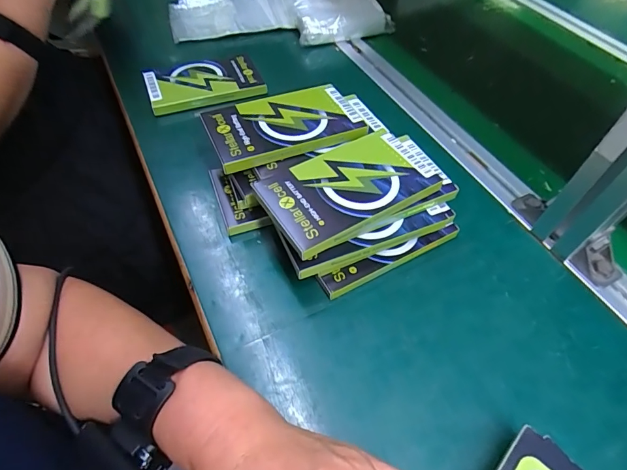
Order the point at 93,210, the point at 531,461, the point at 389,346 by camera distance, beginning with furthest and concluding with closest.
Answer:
1. the point at 93,210
2. the point at 389,346
3. the point at 531,461

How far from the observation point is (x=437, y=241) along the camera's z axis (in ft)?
1.138

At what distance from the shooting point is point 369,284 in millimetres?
328

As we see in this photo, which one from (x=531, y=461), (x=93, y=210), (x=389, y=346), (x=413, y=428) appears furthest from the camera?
(x=93, y=210)

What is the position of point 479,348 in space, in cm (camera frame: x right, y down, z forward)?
(12.6, 8.6, 29.9)

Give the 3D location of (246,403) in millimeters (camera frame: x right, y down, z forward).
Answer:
(-40, 101, 238)

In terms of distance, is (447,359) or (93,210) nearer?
(447,359)

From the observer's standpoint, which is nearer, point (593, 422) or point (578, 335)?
point (593, 422)

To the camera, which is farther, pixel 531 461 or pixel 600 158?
pixel 600 158

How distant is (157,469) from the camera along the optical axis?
0.853 feet

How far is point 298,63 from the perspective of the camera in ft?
1.842

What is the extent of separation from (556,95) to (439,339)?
1.587 ft

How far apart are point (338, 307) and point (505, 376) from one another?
0.131 metres

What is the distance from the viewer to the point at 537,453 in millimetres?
237

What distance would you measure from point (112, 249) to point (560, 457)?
613 millimetres

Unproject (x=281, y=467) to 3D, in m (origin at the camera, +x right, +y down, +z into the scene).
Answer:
(-0.016, 0.117, 0.198)

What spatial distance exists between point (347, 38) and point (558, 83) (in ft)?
1.041

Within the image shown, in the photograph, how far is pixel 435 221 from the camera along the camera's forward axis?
329mm

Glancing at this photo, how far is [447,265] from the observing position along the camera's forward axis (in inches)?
13.55

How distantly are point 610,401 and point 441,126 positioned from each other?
1.028 feet

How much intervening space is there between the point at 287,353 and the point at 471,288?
16.3 centimetres

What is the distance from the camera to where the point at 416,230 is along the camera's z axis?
1.056ft

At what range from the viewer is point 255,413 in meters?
0.233
